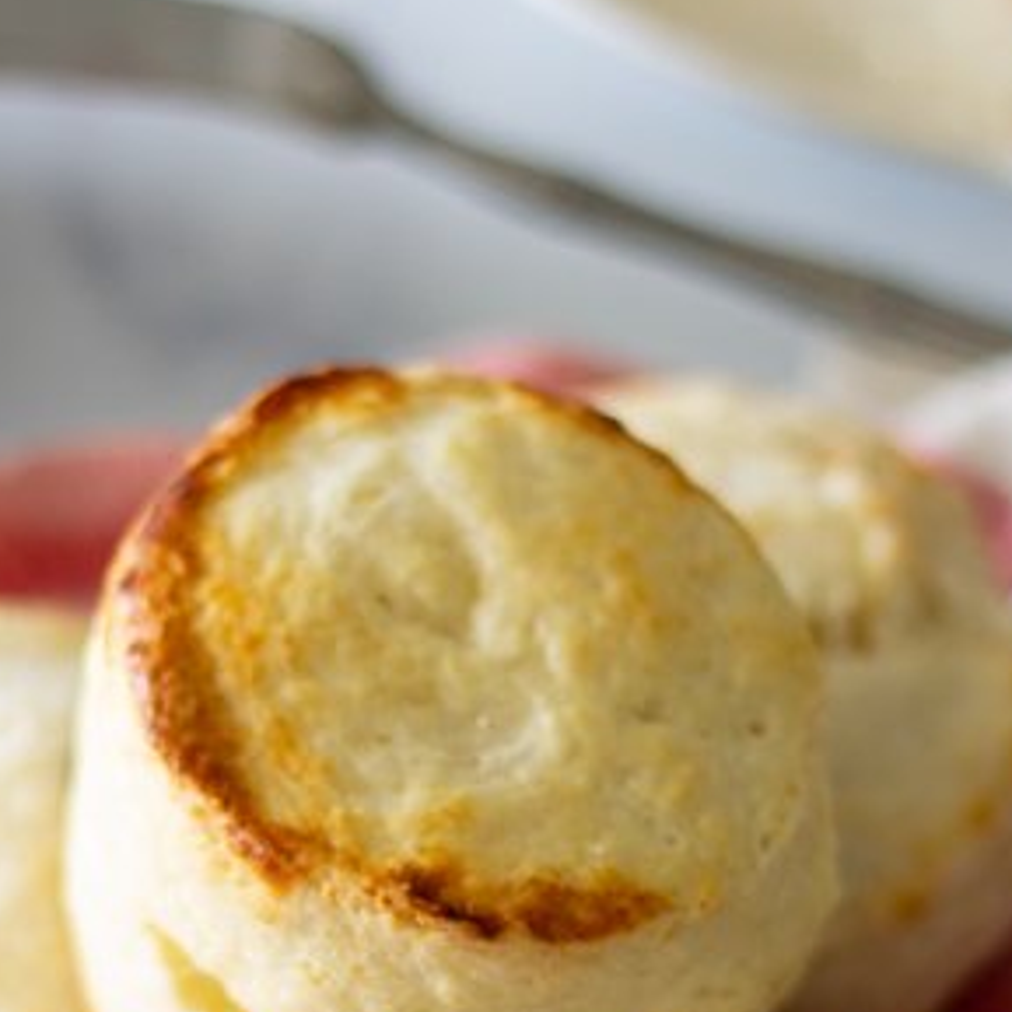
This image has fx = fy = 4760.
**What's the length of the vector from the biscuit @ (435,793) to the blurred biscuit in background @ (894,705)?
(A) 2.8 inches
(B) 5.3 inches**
A

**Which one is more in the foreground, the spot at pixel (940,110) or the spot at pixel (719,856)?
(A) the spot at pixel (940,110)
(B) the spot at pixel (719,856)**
B

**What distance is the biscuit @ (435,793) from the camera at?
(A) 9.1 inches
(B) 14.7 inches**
B

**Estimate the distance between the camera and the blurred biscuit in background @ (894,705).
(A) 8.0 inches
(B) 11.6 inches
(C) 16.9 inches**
C

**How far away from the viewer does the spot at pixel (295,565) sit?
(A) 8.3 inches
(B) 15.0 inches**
B

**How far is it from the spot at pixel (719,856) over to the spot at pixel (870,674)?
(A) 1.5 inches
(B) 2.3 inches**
B

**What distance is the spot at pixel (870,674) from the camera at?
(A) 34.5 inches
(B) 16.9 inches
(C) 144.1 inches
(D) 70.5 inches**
B

